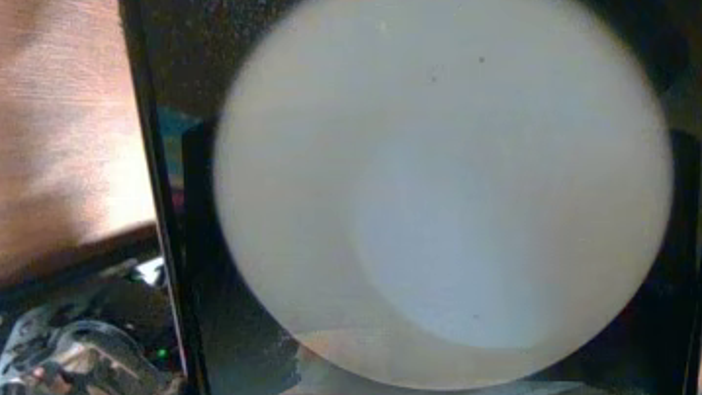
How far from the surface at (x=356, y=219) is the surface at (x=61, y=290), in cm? 47.1
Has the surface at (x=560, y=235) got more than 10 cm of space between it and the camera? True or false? False.
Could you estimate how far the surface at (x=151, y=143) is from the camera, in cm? 8.2
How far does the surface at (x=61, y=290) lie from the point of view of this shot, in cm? 49.9
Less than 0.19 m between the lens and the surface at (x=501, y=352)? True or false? True.
